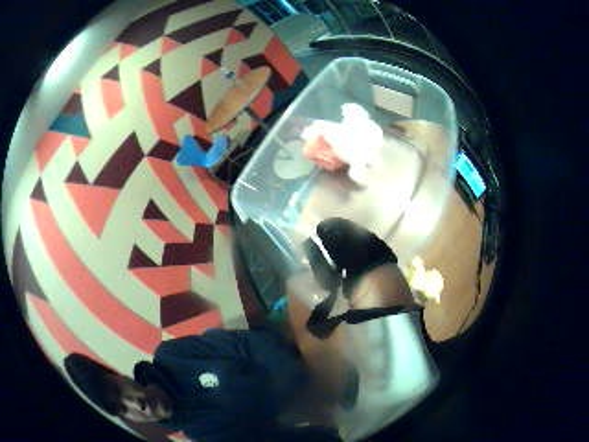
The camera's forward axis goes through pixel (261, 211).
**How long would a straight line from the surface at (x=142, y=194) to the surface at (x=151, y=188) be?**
Approximately 14 centimeters

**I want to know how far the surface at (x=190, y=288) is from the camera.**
Approximately 110 centimeters

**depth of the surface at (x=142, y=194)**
Approximately 116 centimeters

